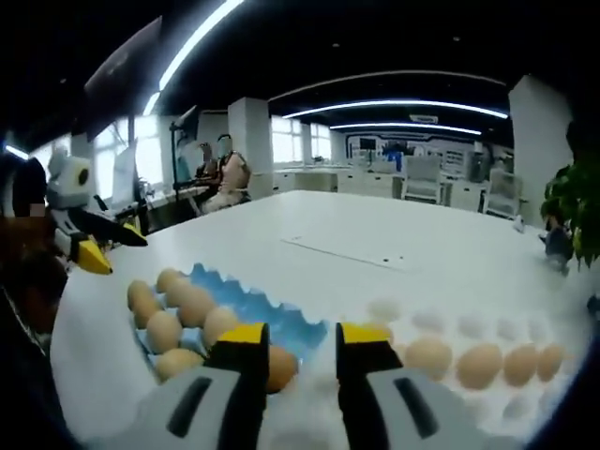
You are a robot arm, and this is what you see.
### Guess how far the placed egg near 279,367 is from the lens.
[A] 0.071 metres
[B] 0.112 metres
[B] 0.112 metres

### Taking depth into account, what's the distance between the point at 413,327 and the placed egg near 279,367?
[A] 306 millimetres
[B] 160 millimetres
[B] 160 millimetres

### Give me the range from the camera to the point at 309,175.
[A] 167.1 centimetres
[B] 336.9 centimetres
[B] 336.9 centimetres

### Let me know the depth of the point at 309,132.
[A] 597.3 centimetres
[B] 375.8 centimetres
[A] 597.3 centimetres

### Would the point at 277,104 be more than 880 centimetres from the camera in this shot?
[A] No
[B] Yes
[A] No

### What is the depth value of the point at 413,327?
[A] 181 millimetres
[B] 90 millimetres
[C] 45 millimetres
[A] 181 millimetres

